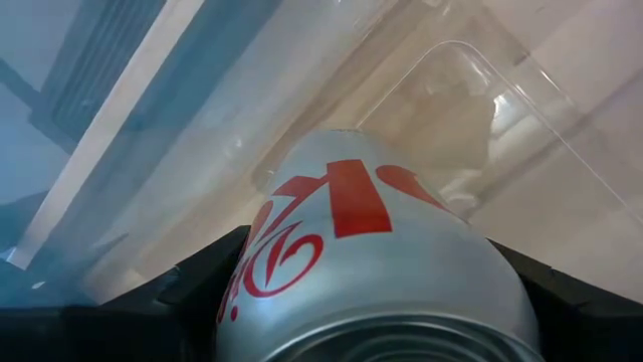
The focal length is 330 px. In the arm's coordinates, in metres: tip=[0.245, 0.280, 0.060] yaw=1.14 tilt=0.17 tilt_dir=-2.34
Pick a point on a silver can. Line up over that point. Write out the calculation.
Silver can: at (372, 262)
Where the gripper would land: (364, 184)
Error right in the picture ≈ 0.006 m
Error up in the picture ≈ 0.019 m (measured parallel to the ground, though from here the point appears below the landing spot)
Picture right, in the arm's axes = (cos(yaw), sin(yaw)) = (cos(1.14), sin(1.14)) = (0.418, 0.909)
Picture up, in the arm's axes = (-sin(yaw), cos(yaw)) = (-0.909, 0.418)
Move = error right * picture right + error up * picture up = 0.006 * (0.418, 0.909) + 0.019 * (-0.909, 0.418) = (-0.015, 0.013) m
Target = tip + move = (0.245, 0.280) + (-0.015, 0.013) = (0.230, 0.293) m
Length of the move = sqrt((-0.015)^2 + 0.013^2) = 0.01985 m
Lined up before moving (within 0.02 m)? 0.01985 < 0.02, so yes
